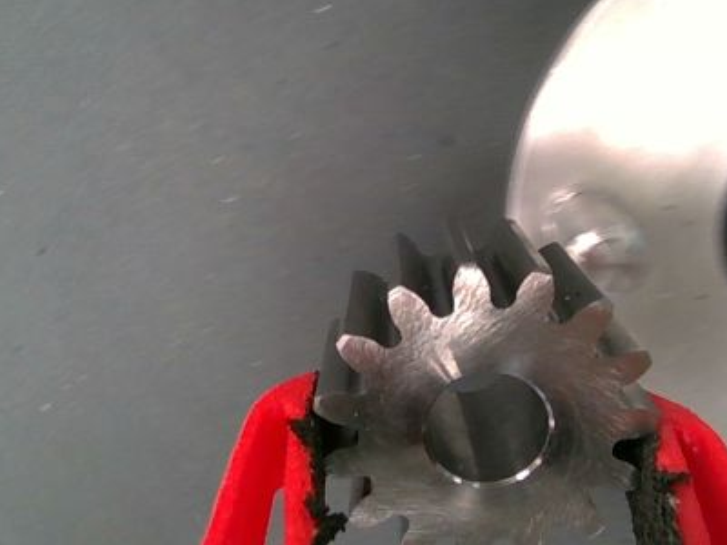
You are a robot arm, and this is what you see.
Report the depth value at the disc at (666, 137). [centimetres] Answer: 13.3 cm
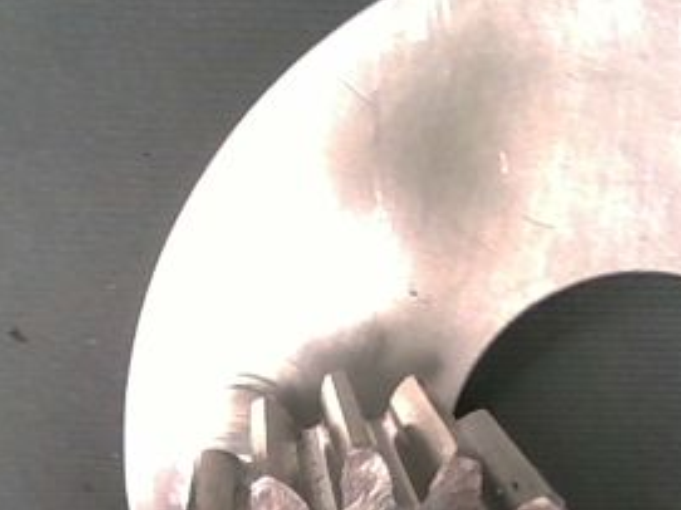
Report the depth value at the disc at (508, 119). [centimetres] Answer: 12.3 cm
